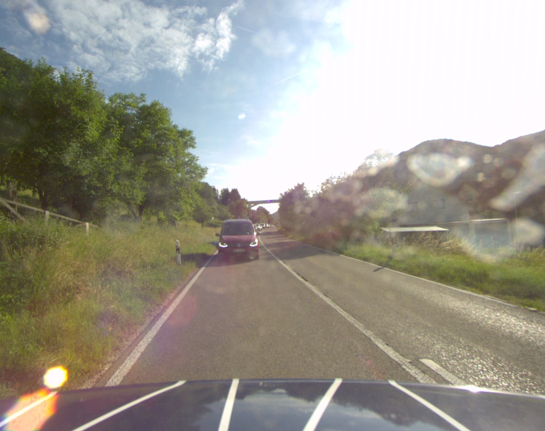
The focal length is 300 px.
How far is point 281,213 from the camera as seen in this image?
5537 cm

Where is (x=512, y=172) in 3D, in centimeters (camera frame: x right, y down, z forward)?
(2837, -504, 4056)

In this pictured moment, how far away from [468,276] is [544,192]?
3839 cm

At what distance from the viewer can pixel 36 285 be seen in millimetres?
5960

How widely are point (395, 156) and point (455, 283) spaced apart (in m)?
21.6

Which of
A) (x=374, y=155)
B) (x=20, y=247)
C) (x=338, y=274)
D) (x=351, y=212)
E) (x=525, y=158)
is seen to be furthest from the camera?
(x=525, y=158)

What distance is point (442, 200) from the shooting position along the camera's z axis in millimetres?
38946

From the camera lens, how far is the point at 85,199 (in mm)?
13921

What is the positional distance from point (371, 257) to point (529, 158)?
39.4 m

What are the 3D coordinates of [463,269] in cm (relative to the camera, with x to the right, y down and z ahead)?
(486, 141, 848)

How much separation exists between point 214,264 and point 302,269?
388 cm

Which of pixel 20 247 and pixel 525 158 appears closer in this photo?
pixel 20 247

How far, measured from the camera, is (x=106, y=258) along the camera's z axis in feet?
28.7

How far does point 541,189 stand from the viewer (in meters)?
36.2

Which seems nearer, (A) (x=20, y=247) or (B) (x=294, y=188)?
(A) (x=20, y=247)

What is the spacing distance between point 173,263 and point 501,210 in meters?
46.2

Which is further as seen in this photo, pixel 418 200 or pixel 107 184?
pixel 418 200

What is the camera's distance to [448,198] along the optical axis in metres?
38.5

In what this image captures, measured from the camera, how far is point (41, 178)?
41.4ft

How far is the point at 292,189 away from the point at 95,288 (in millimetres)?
50840

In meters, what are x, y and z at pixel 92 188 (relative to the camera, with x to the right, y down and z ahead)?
(-8.86, -1.34, 14.00)

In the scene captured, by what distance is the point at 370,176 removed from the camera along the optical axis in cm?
2485

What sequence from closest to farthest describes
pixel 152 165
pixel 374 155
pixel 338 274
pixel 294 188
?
pixel 338 274, pixel 152 165, pixel 374 155, pixel 294 188
